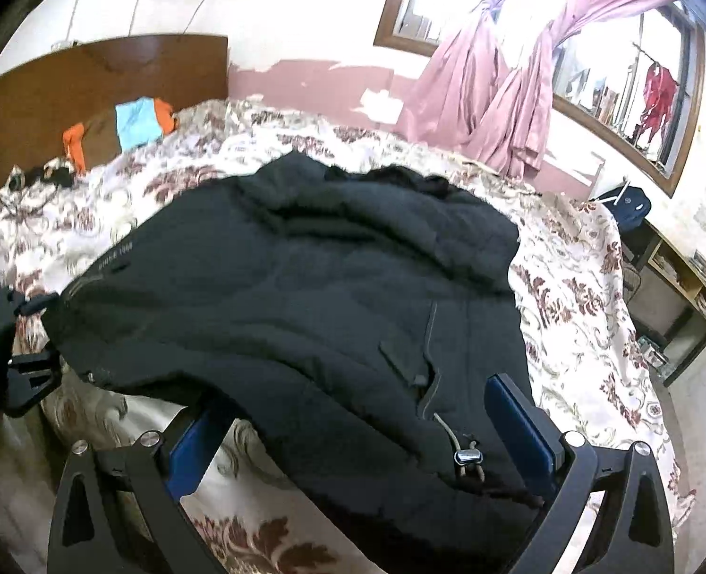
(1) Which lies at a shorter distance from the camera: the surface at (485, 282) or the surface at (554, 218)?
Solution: The surface at (485, 282)
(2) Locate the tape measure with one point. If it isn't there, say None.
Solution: None
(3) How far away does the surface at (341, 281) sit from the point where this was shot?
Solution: 12.5 inches
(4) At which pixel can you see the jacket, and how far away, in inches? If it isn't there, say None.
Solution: (311, 305), 11.2 inches
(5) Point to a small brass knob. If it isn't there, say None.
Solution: None
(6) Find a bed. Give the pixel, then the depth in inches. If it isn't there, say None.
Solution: (584, 314), 22.2 inches
